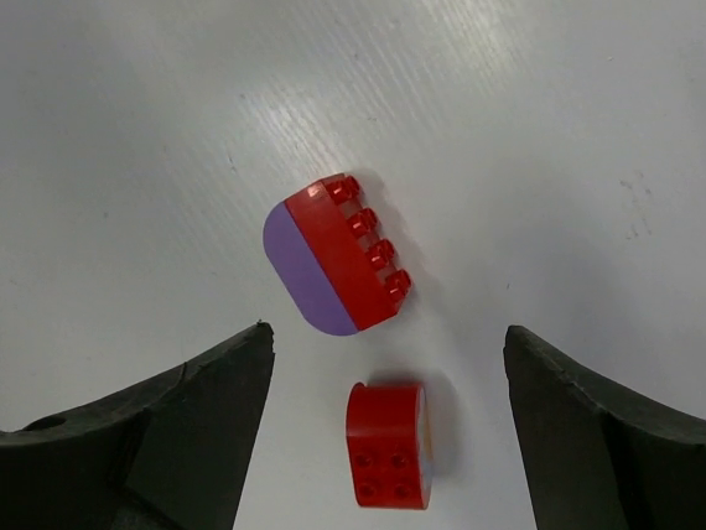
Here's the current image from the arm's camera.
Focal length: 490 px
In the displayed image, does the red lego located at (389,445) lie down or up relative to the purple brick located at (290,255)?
down
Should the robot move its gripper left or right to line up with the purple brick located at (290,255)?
left
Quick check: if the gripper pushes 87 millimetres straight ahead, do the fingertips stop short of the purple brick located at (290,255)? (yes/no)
No.
